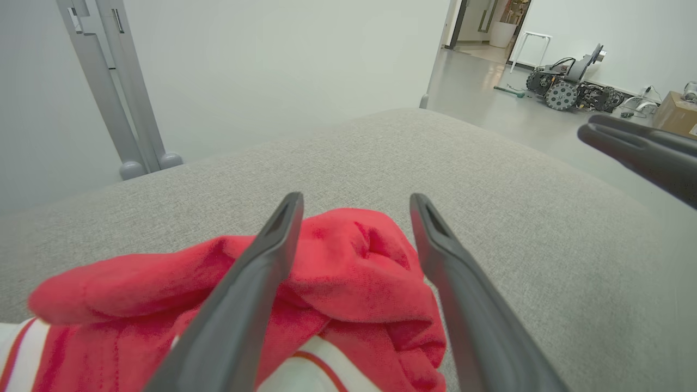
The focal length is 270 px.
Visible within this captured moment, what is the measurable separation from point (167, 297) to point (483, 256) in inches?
9.40

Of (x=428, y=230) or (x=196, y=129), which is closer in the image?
(x=428, y=230)

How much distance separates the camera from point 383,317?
0.099m

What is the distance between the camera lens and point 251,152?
0.357 meters

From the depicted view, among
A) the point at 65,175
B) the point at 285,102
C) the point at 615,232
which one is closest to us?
the point at 615,232

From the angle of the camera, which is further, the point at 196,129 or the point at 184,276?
the point at 196,129

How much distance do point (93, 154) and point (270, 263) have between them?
595 millimetres

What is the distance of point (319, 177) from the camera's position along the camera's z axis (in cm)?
30.9

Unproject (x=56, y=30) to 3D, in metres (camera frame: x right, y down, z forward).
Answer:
(-0.428, -0.232, 0.362)

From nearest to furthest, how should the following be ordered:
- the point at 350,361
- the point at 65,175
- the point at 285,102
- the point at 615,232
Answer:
the point at 350,361 → the point at 615,232 → the point at 65,175 → the point at 285,102

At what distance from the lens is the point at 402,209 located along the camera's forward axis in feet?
0.913

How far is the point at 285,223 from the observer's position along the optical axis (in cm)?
8.7

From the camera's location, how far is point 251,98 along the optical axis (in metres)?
0.612

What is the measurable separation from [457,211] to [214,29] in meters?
0.537

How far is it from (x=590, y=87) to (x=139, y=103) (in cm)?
321.1

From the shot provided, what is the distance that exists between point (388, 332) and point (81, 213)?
281mm

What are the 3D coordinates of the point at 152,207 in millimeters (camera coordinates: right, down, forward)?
(-182, 19, 244)

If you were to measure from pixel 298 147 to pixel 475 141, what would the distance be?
0.309 m

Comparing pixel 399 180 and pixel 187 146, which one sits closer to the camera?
pixel 399 180

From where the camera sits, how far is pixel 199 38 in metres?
0.488

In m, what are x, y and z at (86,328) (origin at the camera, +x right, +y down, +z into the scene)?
(-0.093, 0.051, 0.090)

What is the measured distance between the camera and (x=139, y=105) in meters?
0.478

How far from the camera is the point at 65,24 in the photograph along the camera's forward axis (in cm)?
36.7
